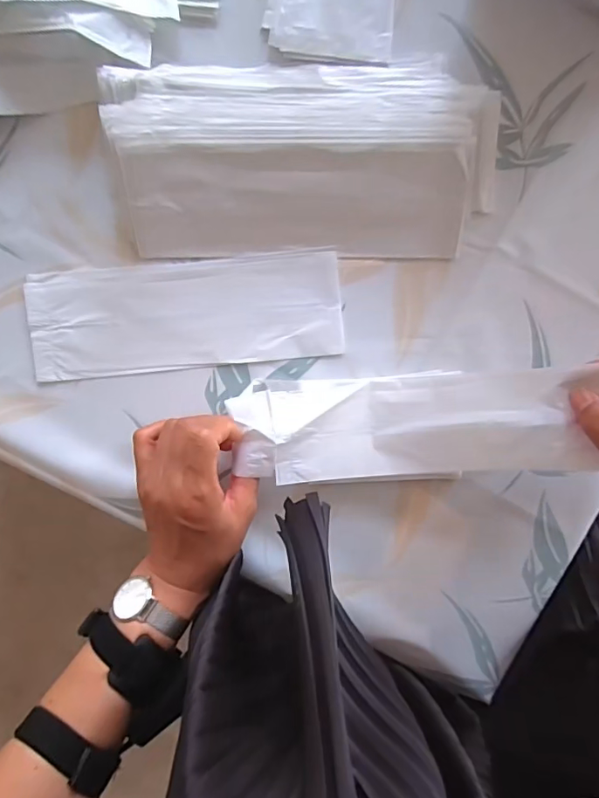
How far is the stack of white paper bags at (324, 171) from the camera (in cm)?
38.1
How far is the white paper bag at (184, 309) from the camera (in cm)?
40.0
